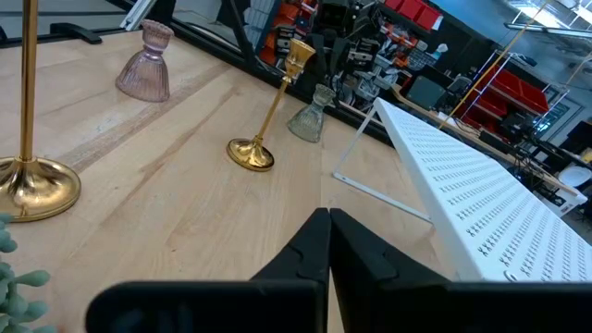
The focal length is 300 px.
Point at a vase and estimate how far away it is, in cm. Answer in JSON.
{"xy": [142, 79], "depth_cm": 40.0}
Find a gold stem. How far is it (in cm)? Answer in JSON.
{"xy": [25, 79], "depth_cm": 18.5}
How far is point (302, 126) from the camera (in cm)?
55.3
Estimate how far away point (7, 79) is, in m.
0.319
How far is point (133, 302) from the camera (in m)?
0.035
